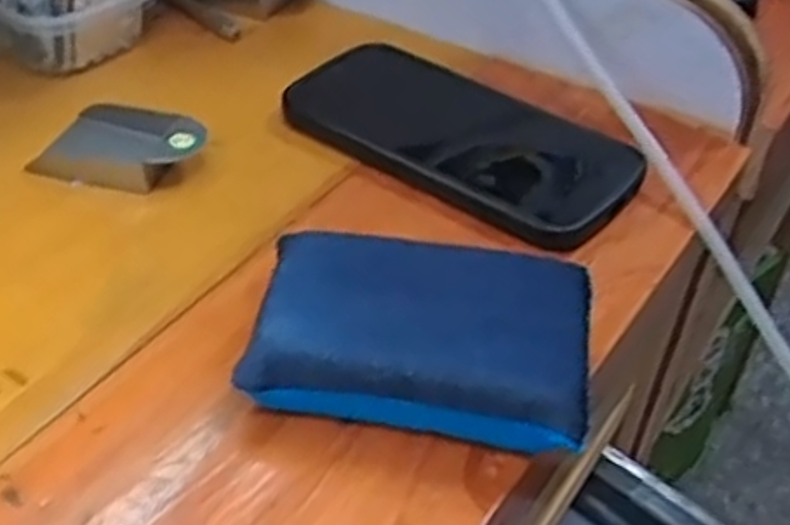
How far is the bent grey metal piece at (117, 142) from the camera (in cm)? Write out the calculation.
Endpoints: (27, 170), (207, 133)
True size ≈ 8.2 cm
Size in the image = √((207 - 27)² + (170 - 133)²) = 184 px
Focal length ≈ 1030 px
Depth = focal length × true size / size in the image = 1030 × 8.2 / 184 = 45.9 cm
